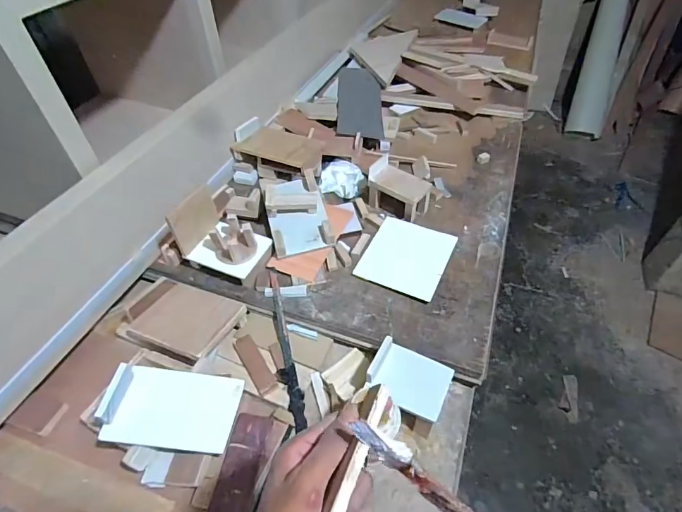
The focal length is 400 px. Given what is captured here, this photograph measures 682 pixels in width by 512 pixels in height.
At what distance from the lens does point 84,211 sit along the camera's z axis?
65.7 centimetres

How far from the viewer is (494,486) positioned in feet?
4.143

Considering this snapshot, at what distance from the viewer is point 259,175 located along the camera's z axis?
3.094ft

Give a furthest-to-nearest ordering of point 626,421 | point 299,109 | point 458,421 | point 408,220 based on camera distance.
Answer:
point 626,421, point 299,109, point 408,220, point 458,421

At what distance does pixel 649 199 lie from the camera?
2.131 meters

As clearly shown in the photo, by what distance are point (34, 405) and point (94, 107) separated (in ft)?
2.662

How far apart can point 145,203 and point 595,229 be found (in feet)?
6.972

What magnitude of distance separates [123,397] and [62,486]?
0.150m

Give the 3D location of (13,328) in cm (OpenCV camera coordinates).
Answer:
(-46.5, 10.4, 60.1)

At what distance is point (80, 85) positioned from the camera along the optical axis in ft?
3.471

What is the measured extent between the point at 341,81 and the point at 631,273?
1661 mm

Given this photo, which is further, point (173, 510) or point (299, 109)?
point (299, 109)

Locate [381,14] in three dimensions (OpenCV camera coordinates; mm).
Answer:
(185, -1076, 1767)

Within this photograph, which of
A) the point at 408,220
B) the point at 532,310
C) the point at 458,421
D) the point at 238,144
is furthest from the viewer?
the point at 532,310

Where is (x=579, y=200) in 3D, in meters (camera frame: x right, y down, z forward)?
(1.342, -0.313, 2.150)

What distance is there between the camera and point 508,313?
1.700 m

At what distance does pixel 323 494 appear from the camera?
0.254 m

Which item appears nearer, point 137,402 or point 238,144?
point 137,402

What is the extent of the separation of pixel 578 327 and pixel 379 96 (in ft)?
4.240

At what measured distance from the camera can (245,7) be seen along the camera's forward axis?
1.206 metres

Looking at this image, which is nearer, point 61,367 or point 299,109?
point 61,367

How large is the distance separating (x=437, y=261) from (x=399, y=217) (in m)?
0.144

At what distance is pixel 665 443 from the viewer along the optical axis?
4.486 ft
